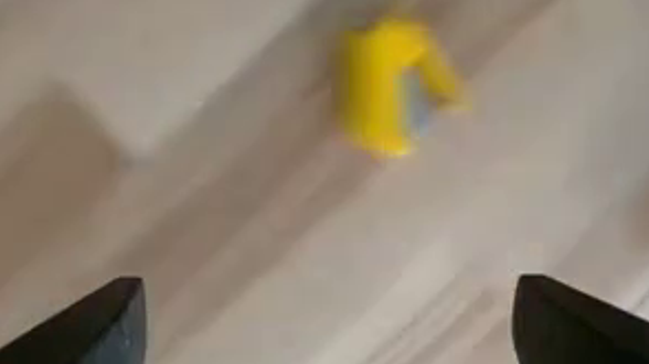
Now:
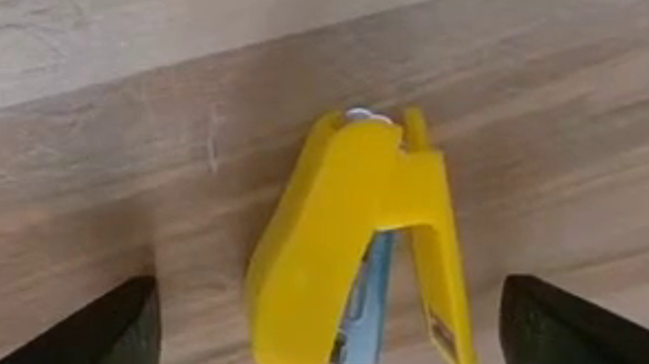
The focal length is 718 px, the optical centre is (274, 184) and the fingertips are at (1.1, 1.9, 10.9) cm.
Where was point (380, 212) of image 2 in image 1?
[402, 57]
